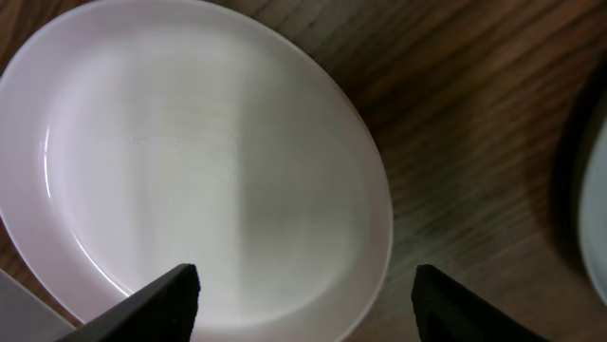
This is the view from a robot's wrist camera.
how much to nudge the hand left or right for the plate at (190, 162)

5.3 centimeters left.

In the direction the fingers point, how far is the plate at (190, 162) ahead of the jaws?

6.4 centimeters.

